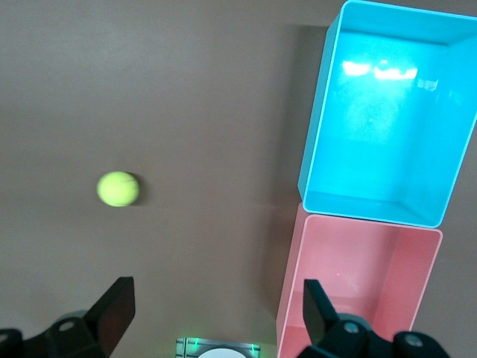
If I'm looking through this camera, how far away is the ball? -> roughly 0.529 meters
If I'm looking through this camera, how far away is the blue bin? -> roughly 0.542 meters
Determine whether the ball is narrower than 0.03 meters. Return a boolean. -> false
